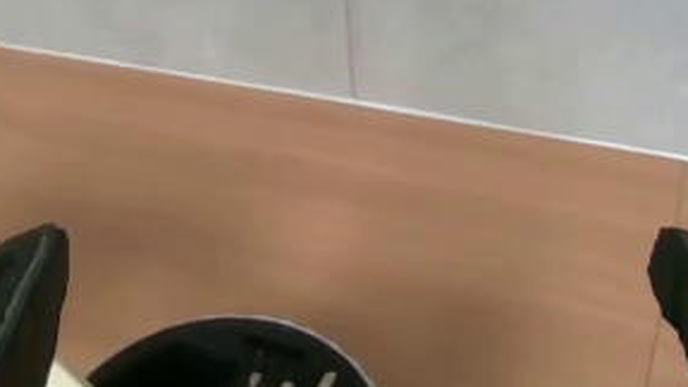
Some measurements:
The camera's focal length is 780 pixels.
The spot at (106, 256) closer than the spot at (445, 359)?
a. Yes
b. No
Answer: b
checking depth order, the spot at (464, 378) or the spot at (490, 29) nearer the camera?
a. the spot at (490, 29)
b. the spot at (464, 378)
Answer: b
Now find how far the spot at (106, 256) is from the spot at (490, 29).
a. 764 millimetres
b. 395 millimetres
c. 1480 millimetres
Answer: b
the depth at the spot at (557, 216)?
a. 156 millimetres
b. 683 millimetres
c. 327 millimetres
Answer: b
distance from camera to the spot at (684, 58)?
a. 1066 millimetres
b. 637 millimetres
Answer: b
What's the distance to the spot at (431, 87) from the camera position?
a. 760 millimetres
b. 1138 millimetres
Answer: a
